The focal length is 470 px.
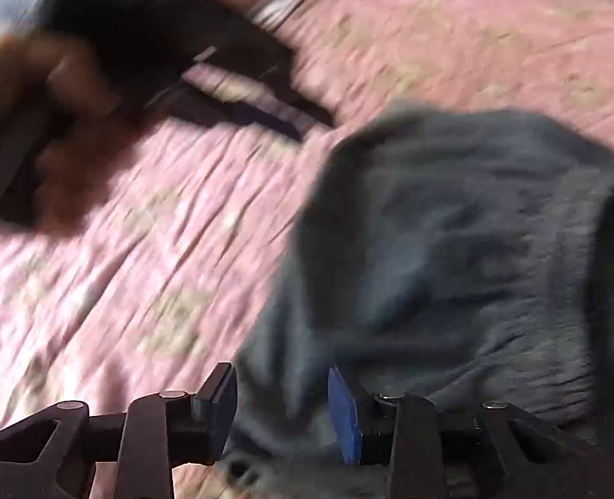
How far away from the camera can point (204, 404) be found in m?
0.094

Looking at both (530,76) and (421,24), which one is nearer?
(530,76)

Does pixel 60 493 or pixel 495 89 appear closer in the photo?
pixel 60 493

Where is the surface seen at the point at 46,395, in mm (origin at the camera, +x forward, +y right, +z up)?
(286, -186, -102)

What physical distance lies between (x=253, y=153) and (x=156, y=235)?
0.106 m

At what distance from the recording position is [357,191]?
0.307 meters

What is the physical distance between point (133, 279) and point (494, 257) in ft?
0.822

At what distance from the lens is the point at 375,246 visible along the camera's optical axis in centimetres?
27.7

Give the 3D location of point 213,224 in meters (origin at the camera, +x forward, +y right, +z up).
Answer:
(0.348, -0.070, 0.019)

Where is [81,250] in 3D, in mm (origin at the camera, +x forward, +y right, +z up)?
(373, -195, 1)

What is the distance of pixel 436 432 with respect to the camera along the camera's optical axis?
82 millimetres

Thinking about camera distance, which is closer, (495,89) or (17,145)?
(17,145)

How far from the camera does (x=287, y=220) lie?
1.090ft

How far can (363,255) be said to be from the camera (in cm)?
27.7

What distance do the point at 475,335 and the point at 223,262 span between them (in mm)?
176

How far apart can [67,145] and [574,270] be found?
0.262 metres

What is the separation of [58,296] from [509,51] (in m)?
0.473

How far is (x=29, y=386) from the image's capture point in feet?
0.967

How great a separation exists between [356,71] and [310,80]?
0.152 feet

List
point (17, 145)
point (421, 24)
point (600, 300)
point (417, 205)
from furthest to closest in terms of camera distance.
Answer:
point (421, 24) > point (417, 205) > point (600, 300) > point (17, 145)

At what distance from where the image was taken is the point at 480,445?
0.079 metres

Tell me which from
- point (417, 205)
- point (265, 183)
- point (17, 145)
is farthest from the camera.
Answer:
point (265, 183)

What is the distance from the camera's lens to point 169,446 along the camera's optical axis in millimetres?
75
